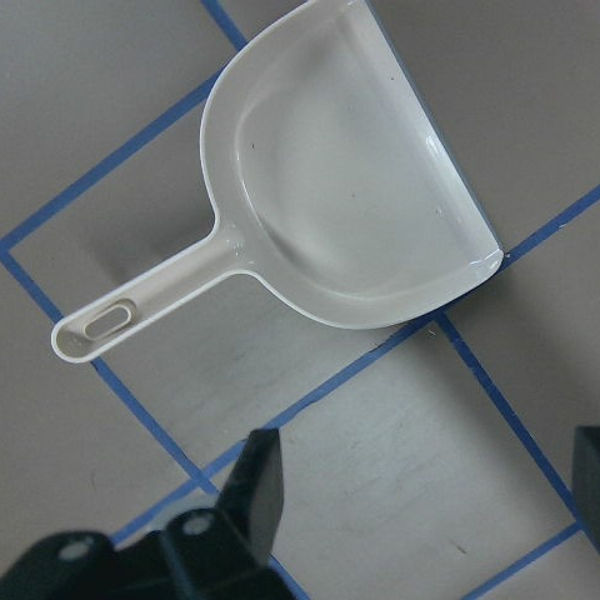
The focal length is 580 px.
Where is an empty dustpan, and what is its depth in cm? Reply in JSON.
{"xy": [339, 188], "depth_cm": 44.4}
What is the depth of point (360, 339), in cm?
47.3
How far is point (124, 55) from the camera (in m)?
0.422
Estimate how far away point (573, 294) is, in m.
0.477
